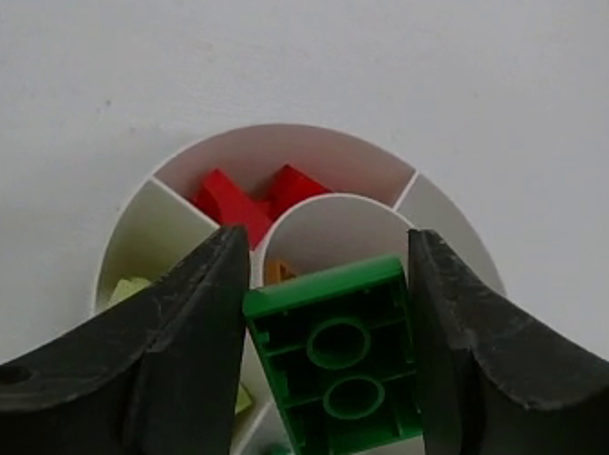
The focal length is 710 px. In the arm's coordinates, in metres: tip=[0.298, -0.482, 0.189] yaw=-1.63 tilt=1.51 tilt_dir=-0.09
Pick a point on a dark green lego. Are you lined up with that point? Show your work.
Dark green lego: pixel (333, 360)
Going straight down, the gripper lands at: (155, 435)
Offset right in the picture ≈ 0.005 m
Offset up in the picture ≈ -0.023 m, after correcting for the viewing angle (in raw pixels, the point is above the landing spot)
Picture right, in the arm's axes = (cos(yaw), sin(yaw)) = (cos(-1.63), sin(-1.63)) = (-0.059, -0.998)
Picture up, in the arm's axes = (-sin(yaw), cos(yaw)) = (0.998, -0.059)
Move = offset right × picture right + offset up × picture up = 0.005 × (-0.059, -0.998) + (-0.023) × (0.998, -0.059) = (-0.023, -0.004) m
New position = tip + move = (0.298, -0.482) + (-0.023, -0.004) = (0.275, -0.486) m
Distance to move = √((-0.023)² + (-0.004)²) = 0.023 m
Lined up (within 0.02 m)? 0.023 ≥ 0.02, so no
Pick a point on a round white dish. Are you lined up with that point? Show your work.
Round white dish: pixel (295, 132)
Going straight down, the gripper lands at: (155, 435)
Offset right in the picture ≈ 0.019 m
Offset up in the picture ≈ 0.089 m
Picture right, in the arm's axes = (cos(yaw), sin(yaw)) = (cos(-1.63), sin(-1.63)) = (-0.059, -0.998)
Picture up, in the arm's axes = (-sin(yaw), cos(yaw)) = (0.998, -0.059)
Move = offset right × picture right + offset up × picture up = 0.019 × (-0.059, -0.998) + 0.089 × (0.998, -0.059) = (0.088, -0.024) m
New position = tip + move = (0.298, -0.482) + (0.088, -0.024) = (0.386, -0.506) m
Distance to move = √(0.088² + (-0.024)²) = 0.091 m
Lined up (within 0.02 m)? 0.091 ≥ 0.02, so no
